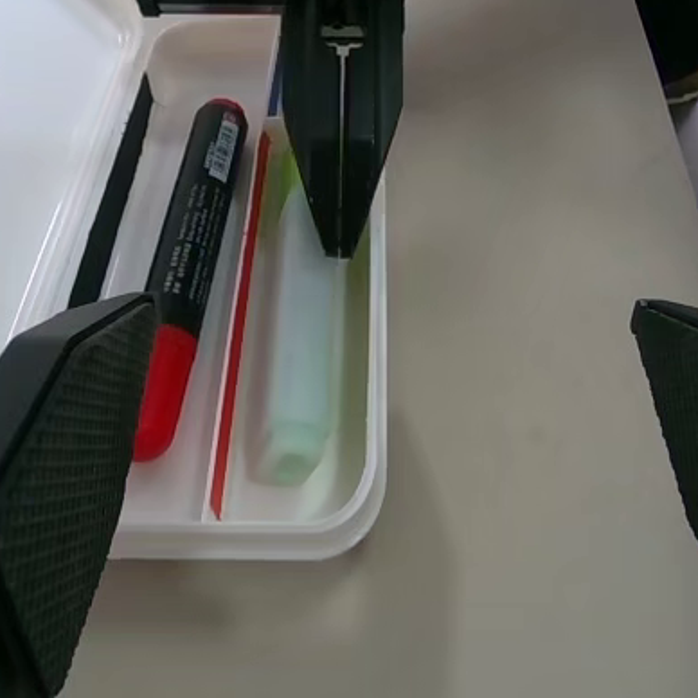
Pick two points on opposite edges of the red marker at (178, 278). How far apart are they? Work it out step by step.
True size ≈ 1.6 cm
Opposite edges: (150, 272), (209, 286)
Size in the image = √((209 − 150)² + (286 − 272)²) = 61 px
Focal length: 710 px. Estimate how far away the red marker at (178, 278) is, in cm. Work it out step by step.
Distance from the camera = focal length × true size / size in the image = 710 × 1.6 / 61 = 18.6 cm
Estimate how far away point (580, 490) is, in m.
0.163
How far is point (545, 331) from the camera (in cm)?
19.1
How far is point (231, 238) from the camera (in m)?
0.216
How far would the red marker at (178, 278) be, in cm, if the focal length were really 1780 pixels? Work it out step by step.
Distance from the camera = focal length × true size / size in the image = 1780 × 1.6 / 61 = 46.7 cm
